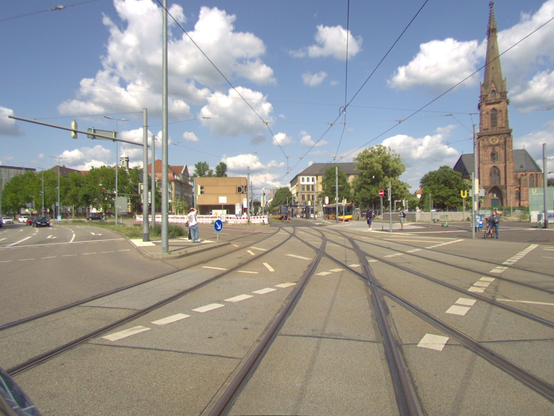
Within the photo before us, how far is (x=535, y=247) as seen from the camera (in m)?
15.1

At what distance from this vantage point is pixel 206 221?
45775mm

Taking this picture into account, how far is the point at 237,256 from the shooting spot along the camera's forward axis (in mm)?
12756

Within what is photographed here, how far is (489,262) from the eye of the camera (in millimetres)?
10717

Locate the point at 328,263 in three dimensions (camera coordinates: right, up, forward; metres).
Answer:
(1.56, -1.63, 10.49)

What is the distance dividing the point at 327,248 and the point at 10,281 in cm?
1122

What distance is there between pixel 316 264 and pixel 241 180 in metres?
51.2

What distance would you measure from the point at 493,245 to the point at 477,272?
28.2ft

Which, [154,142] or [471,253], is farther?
[154,142]

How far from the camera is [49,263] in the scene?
12.1 m

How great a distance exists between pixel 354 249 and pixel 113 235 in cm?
2136

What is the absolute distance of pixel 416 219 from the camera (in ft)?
164

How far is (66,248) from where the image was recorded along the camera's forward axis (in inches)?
707

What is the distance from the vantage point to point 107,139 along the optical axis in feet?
59.6

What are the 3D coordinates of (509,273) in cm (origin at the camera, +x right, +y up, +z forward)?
(569, -156, 851)

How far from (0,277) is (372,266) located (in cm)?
1025

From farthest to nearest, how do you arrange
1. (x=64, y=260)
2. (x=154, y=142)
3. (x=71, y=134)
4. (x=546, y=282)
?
1. (x=154, y=142)
2. (x=71, y=134)
3. (x=64, y=260)
4. (x=546, y=282)

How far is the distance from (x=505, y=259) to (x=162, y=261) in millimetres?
11001

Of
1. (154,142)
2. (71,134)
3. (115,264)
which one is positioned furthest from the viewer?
(154,142)

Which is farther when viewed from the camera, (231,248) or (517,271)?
(231,248)

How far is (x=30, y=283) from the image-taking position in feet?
26.8

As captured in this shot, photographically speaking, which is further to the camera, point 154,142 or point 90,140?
point 154,142

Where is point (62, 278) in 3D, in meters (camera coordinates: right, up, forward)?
(-5.45, -1.73, 8.73)
